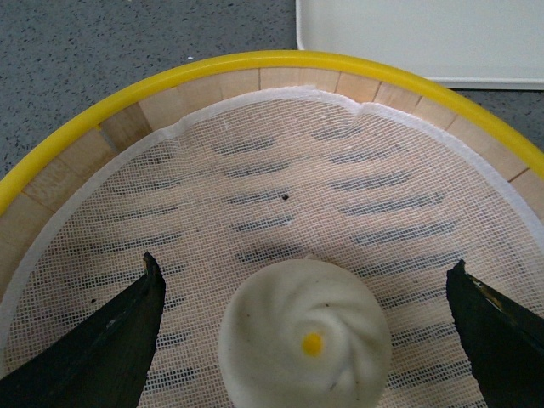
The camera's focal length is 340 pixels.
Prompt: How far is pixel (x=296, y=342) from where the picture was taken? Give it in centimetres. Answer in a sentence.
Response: Pixel (x=296, y=342) is at a depth of 9.5 cm.

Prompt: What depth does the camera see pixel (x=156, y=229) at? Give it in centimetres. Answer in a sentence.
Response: Pixel (x=156, y=229) lies at roughly 14.3 cm from the camera.

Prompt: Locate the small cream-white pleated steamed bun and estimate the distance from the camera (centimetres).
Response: (x=305, y=335), 9.6 cm

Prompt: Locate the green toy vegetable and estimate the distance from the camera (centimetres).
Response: I can't tell, because I don't see any green toy vegetable.

